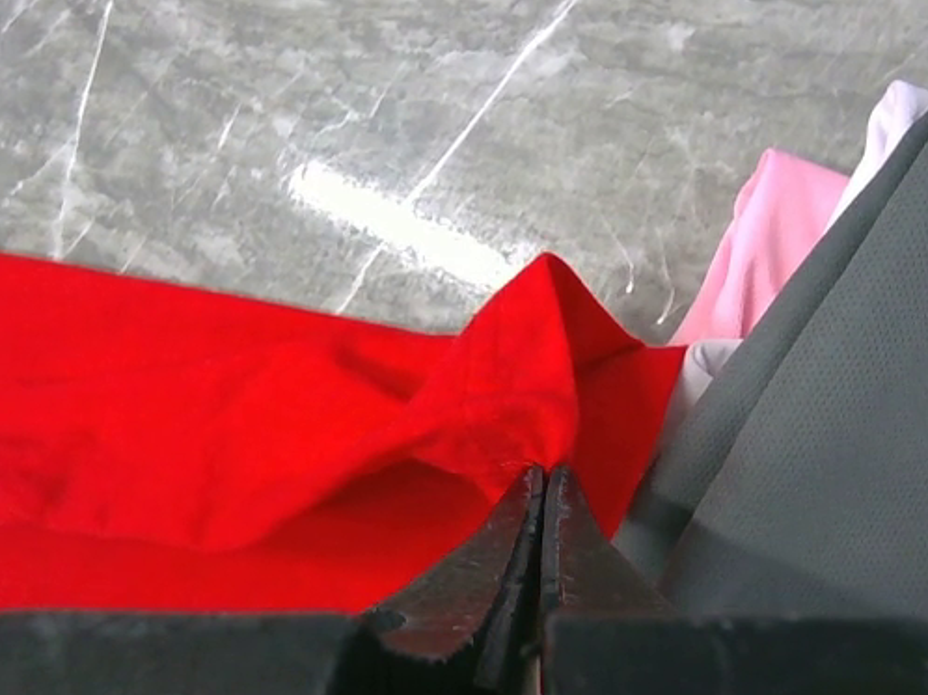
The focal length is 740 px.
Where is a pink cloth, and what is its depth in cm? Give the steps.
Pixel: (789, 198)
Opposite edges: (720, 335), (807, 162)
Apparent size = √((807 - 720)² + (335 - 162)²) = 194 px
True size ≈ 5.2 cm
Depth = focal length × true size / apparent size = 740 × 5.2 / 194 = 19.8 cm
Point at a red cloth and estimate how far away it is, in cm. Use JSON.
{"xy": [179, 446], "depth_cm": 25.4}
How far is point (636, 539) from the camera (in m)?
0.170
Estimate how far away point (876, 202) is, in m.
0.159
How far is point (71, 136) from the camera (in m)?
0.272
